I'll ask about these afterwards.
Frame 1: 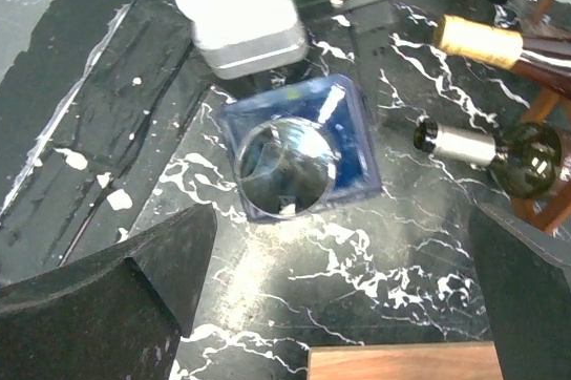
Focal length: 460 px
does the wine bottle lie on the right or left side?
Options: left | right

right

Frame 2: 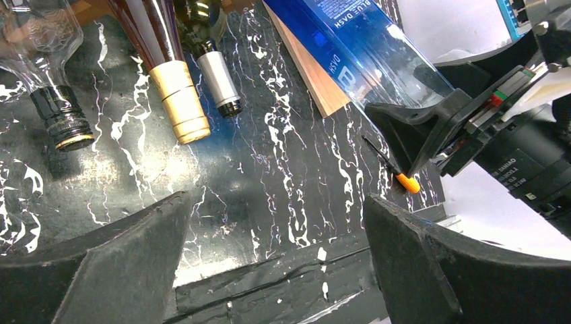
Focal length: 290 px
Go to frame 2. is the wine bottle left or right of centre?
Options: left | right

left

